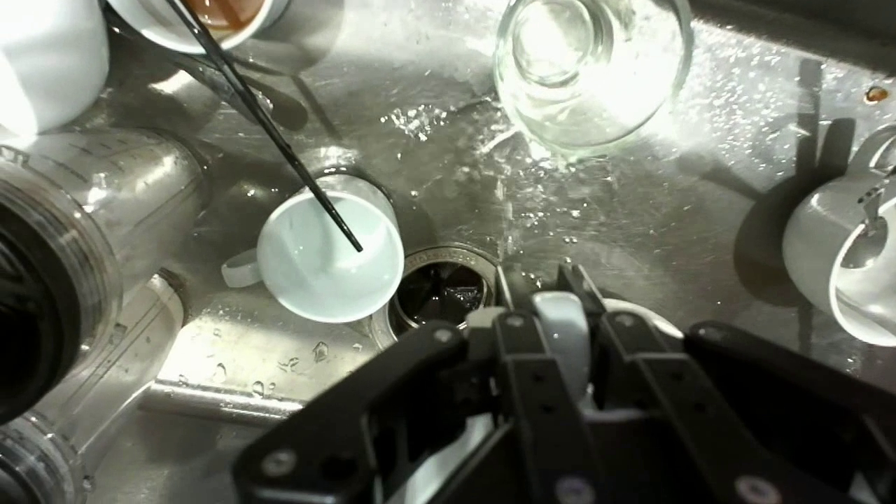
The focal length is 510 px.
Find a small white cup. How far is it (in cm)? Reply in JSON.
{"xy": [327, 281], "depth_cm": 32.3}
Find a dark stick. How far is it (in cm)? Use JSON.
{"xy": [194, 25], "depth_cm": 25.0}
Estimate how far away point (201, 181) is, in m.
0.342
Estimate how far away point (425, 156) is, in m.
0.361
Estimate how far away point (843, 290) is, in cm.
38.2
